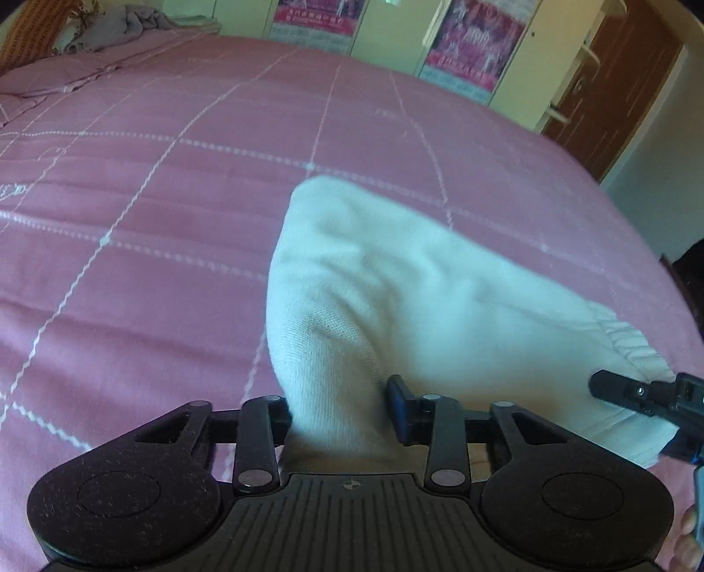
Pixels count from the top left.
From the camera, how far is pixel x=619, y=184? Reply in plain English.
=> 77.1in from the camera.
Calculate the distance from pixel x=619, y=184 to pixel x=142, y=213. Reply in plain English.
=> Looks like 124.3in.
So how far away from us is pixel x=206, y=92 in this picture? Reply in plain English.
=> Its depth is about 17.9in.
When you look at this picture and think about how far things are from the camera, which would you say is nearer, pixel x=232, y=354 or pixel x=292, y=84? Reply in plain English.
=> That would be pixel x=232, y=354.
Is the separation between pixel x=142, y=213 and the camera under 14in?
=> Yep
